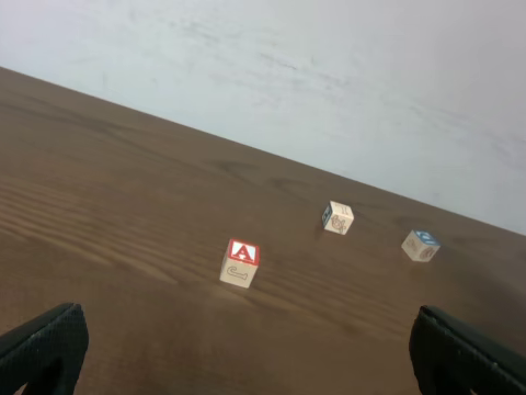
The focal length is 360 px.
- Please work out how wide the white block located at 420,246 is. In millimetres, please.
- about 42 mm
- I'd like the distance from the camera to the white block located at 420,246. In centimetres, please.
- about 46.4 cm
